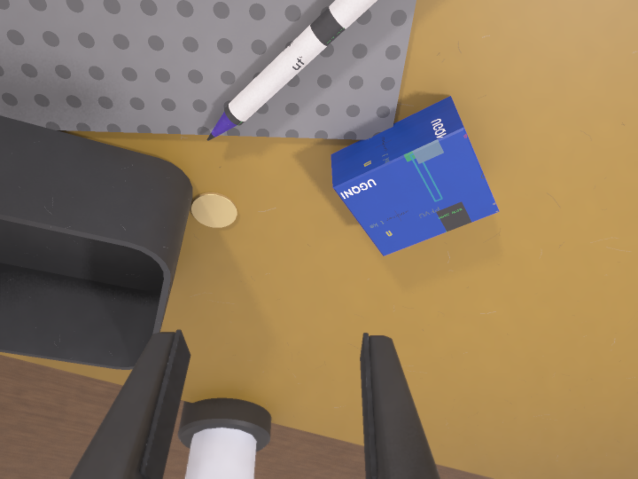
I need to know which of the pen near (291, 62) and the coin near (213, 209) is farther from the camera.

coin

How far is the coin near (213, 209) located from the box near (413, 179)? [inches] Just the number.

4.5

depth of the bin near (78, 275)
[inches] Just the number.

11.8

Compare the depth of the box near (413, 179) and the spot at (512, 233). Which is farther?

spot at (512, 233)

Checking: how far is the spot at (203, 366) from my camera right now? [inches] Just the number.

15.6

